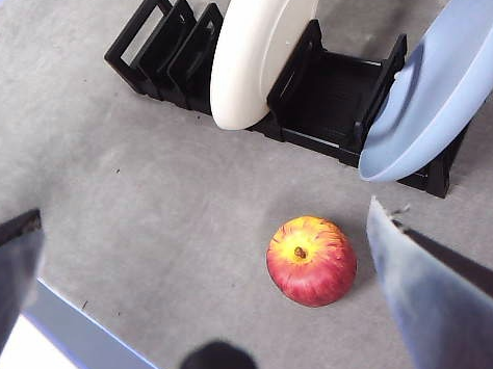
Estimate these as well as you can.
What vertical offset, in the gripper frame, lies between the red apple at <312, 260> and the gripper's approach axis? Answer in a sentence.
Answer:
In the gripper's frame, the red apple at <312, 260> sits relative to its pointing line, up or down, at 0.158 meters down.
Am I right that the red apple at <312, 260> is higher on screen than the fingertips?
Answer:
No.
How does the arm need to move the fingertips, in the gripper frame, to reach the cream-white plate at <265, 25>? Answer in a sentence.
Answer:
The gripper-frame move from the fingertips to the cream-white plate at <265, 25> is 0.044 meters to the right, 0.017 meters up and 0.263 meters forward.
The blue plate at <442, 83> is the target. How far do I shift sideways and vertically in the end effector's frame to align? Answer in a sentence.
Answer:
The gripper should go 0.202 meters to the right and 0.036 meters down.
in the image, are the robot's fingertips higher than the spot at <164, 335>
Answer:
Yes.
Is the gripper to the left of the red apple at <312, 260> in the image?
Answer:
Yes
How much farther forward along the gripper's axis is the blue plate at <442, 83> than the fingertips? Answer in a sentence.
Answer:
The gripper's remaining advance to be level with the blue plate at <442, 83> is 0.281 meters.
